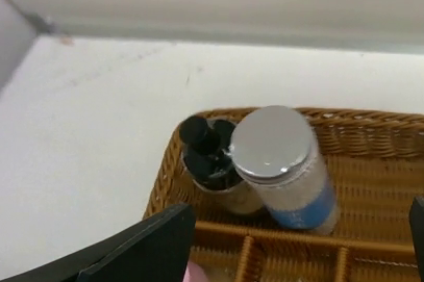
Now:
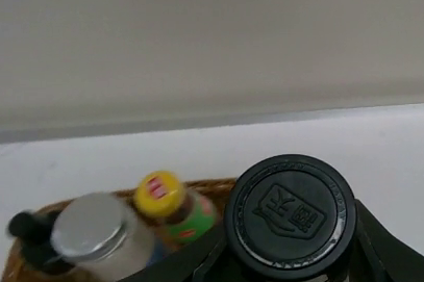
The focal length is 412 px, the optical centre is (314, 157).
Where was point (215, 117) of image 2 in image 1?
[376, 39]
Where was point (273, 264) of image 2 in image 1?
moved
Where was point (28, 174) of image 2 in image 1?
[176, 76]
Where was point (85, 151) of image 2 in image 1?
[233, 59]
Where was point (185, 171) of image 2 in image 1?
[341, 96]
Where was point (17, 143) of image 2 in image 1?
[165, 42]
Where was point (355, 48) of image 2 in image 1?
out of view
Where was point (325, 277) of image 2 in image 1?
moved
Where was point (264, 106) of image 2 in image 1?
out of view
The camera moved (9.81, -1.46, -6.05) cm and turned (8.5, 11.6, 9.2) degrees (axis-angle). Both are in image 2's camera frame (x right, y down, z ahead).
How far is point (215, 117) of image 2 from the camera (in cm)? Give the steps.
In image 1: (376, 39)
Lens distortion: small
Without the rotation = (376, 39) rotated by (-8.5, -11.6, -9.2) degrees = (278, 102)
Parallax in x = 278 - 215 = 63 px
Pixels from centre = 278 - 314 = -36 px
Depth = (focal length * move right - pixels from centre * move ahead) / parallax = (412 * 9.81 - (-36) * (-6.05)) / 63 = (4041.72 - 217.8) / 63 = 3823.92 / 63 = 60.7 cm
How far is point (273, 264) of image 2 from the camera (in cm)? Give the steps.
In image 1: it moved, so can't triangulate
Depth ~ 9.9 cm
